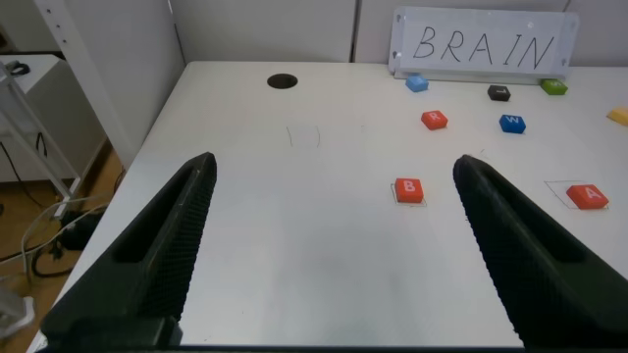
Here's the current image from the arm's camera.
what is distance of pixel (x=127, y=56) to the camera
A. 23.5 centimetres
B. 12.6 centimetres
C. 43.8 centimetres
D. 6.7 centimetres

C. 43.8 centimetres

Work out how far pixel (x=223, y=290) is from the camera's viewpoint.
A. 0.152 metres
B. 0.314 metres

B. 0.314 metres

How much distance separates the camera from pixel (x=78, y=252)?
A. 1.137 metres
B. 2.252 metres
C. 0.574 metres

A. 1.137 metres

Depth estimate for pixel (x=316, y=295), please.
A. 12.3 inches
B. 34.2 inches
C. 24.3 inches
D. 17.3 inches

A. 12.3 inches

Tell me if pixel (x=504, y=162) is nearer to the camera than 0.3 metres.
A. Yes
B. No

B. No

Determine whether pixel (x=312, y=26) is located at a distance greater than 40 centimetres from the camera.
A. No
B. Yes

B. Yes

